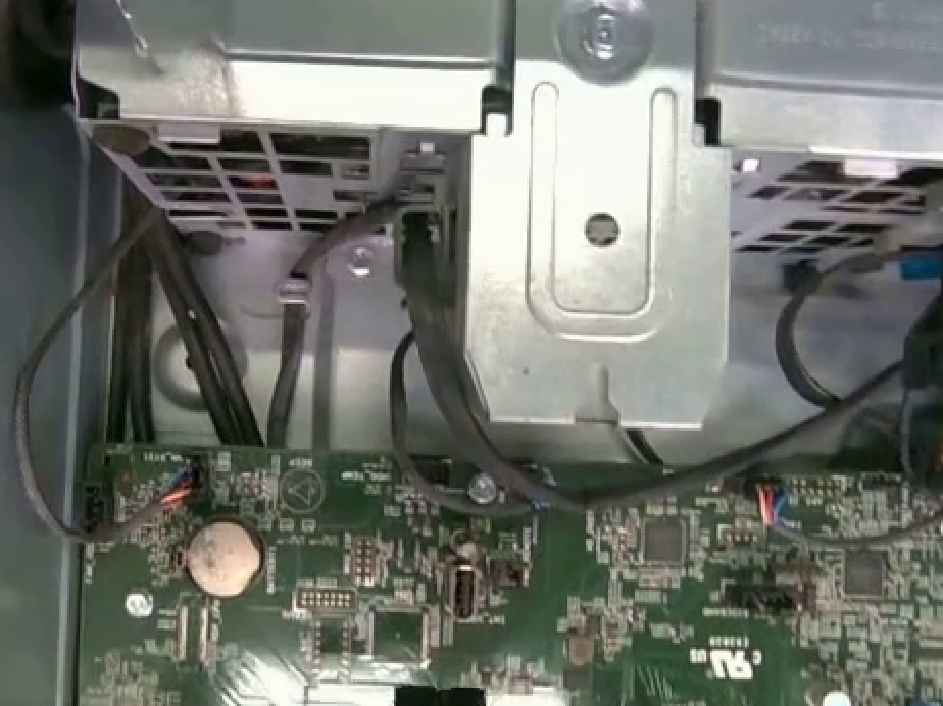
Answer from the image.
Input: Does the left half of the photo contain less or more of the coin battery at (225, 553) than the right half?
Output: more
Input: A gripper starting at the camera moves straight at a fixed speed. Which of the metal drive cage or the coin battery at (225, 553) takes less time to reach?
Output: the metal drive cage
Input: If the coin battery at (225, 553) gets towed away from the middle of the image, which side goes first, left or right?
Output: left
